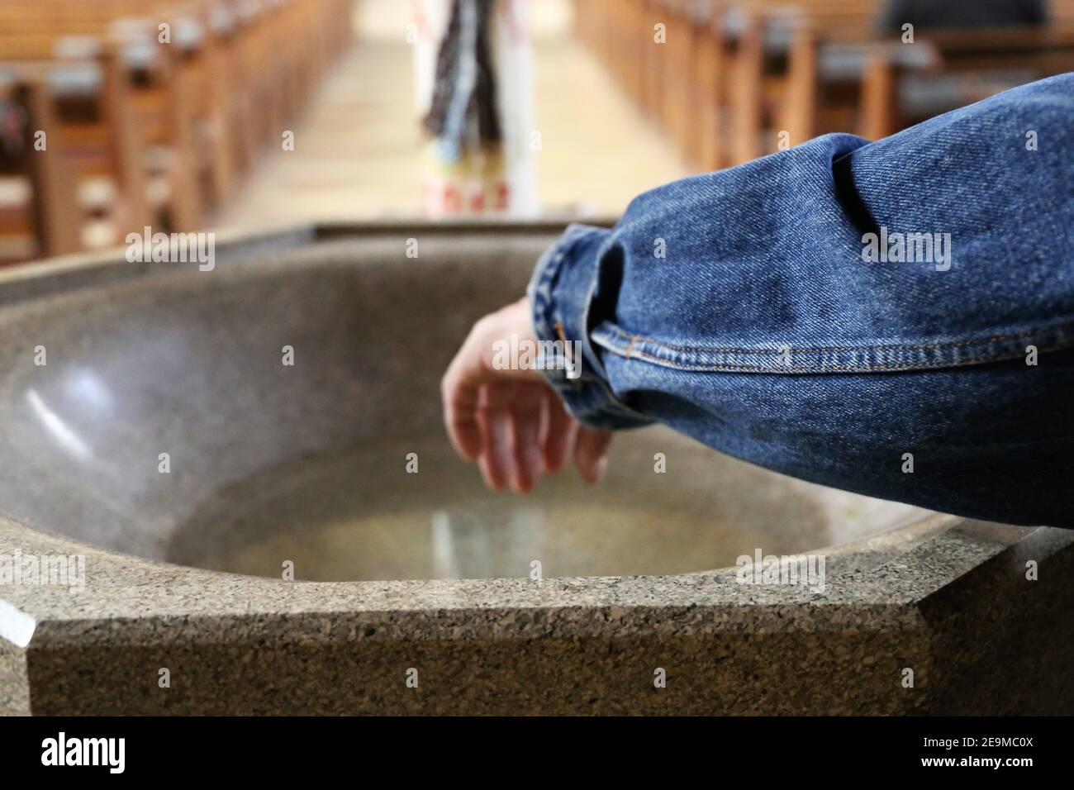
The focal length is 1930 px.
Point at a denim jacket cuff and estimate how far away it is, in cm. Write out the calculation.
Pixel: (572, 325)
Edges: (561, 238), (595, 427)
Size in pixels = sqrt((595 - 561)^2 + (427 - 238)^2) = 192 px
Actual size ≈ 10.5 cm
Distance = focal length * actual size / size in pixels = 1930 * 10.5 / 192 = 105.5 cm
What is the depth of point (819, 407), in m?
0.924
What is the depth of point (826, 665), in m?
0.926
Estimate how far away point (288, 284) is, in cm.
153.0
